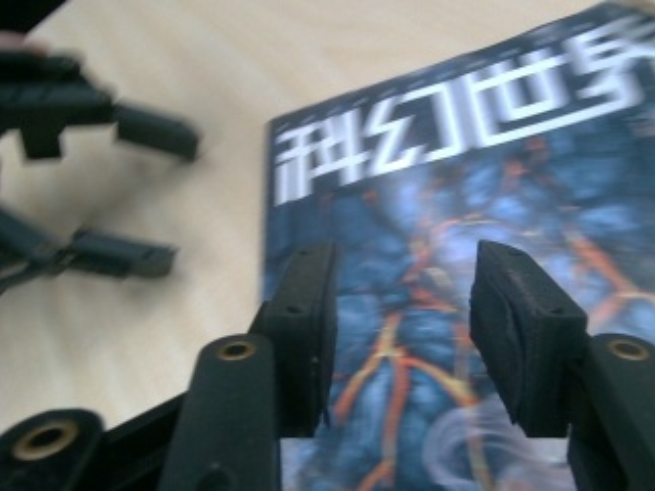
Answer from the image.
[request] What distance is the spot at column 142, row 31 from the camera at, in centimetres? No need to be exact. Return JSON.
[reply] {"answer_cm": 33}
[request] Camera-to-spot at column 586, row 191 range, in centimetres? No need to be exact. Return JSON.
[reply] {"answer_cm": 14}
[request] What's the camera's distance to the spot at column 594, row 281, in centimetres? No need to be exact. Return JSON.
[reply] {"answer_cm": 13}
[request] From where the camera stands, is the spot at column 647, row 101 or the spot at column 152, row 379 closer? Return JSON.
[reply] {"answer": "spot at column 647, row 101"}
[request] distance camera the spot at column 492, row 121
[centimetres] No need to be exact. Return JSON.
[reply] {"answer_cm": 17}
